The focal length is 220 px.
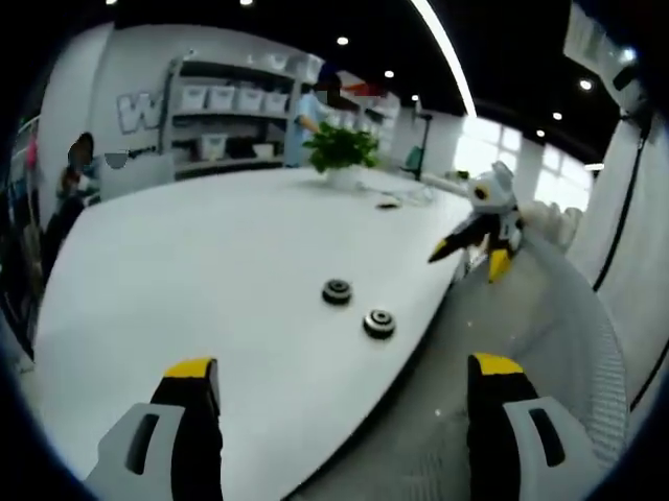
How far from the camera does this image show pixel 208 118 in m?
1.85

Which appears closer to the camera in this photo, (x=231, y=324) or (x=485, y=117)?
(x=231, y=324)

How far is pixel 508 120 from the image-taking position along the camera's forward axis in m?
3.08

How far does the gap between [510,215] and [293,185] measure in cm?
86.4

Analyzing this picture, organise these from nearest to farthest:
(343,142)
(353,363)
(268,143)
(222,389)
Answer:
(222,389) → (353,363) → (343,142) → (268,143)

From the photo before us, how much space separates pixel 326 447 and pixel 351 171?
38.06 inches

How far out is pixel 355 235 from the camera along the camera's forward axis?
1.772 feet

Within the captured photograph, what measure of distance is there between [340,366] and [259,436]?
0.381 ft

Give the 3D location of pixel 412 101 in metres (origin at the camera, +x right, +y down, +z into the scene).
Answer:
(1.671, -3.566, 4.044)

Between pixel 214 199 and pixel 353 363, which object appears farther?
pixel 214 199

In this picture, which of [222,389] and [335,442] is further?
[222,389]

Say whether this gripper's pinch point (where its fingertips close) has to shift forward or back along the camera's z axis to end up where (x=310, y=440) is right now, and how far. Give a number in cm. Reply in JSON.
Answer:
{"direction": "forward", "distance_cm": 2.7}

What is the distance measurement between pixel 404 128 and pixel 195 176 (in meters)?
4.37

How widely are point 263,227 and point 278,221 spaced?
5.0cm

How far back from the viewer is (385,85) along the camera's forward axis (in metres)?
3.62

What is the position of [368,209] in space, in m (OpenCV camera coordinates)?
(0.100, -0.165, 0.769)

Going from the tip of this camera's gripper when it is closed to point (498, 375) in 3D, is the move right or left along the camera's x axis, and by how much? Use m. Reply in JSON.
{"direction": "right", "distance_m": 0.065}

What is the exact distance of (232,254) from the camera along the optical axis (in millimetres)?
383

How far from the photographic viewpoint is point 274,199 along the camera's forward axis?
2.349ft

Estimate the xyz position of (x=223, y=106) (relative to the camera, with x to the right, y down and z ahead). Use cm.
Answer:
(-114.4, -146.2, 159.7)

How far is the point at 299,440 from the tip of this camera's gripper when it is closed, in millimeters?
111

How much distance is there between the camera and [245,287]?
310mm

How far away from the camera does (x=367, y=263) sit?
43.1 cm

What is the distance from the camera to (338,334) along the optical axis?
264mm

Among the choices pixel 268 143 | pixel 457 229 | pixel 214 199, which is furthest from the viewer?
pixel 268 143

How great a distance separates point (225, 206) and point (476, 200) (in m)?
0.65

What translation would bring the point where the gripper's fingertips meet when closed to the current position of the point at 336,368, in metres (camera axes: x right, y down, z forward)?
(-0.008, 0.063, 0.103)
